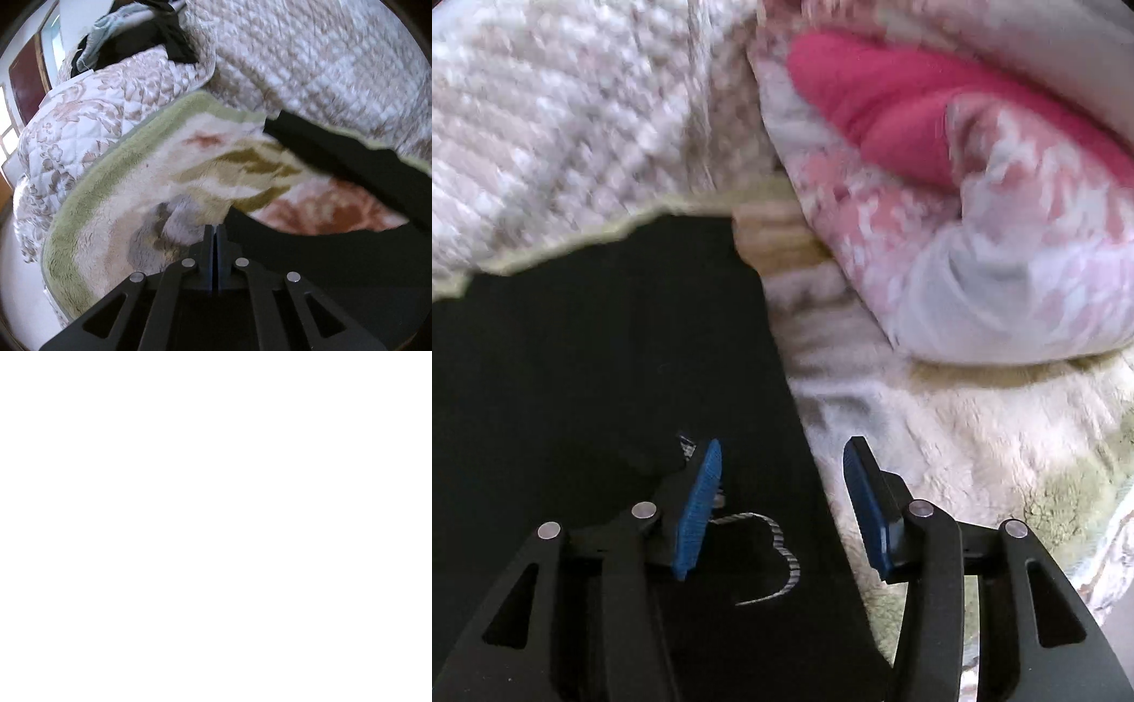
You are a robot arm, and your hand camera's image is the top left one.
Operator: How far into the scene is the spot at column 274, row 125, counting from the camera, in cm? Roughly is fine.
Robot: I'd estimate 22 centimetres.
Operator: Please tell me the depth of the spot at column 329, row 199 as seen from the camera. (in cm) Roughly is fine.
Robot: 17 centimetres, roughly.
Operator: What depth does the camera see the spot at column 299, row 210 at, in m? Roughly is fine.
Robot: 0.18 metres from the camera.
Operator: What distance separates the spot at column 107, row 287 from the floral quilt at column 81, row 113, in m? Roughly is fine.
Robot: Approximately 0.21 metres.
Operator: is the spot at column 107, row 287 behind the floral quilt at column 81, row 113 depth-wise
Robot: no
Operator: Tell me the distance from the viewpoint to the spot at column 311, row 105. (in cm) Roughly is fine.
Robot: The camera is 31 centimetres from the spot at column 311, row 105.
